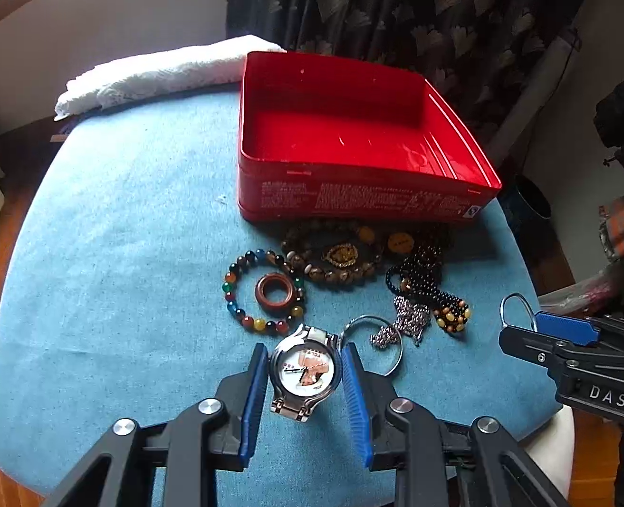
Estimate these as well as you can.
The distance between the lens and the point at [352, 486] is 5.8 in.
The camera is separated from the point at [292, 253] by 8.9 in.
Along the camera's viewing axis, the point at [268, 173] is 7.8 in out.
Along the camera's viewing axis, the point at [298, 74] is 13.3 in out.
